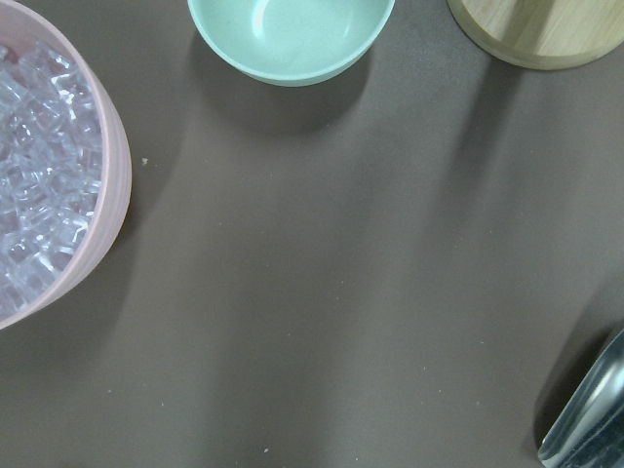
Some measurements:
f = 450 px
What's the spatial distance between pixel (489,140) and pixel (396,227)? Report lengths in meters.
=> About 0.092 m.
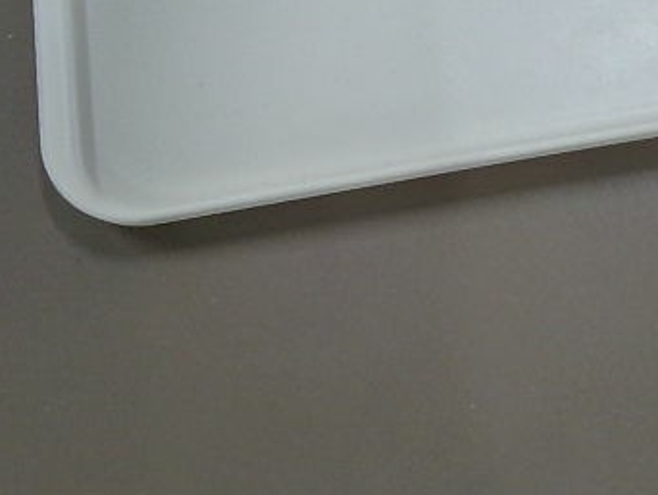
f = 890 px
What's the spatial distance between pixel (16,108) and pixel (143,492)? Report lengths in meters.
=> About 0.145 m.
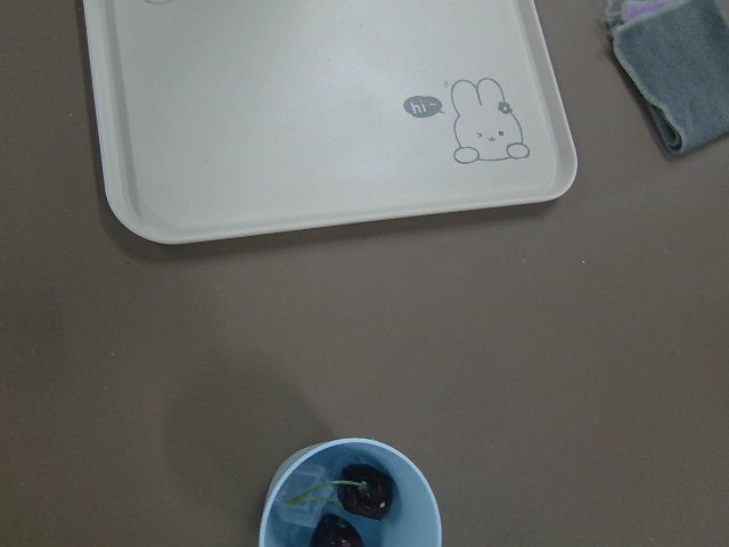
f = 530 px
What's the spatial distance between pixel (194,172) and pixel (599,52)? Report lengths in meters.
=> About 0.327 m.
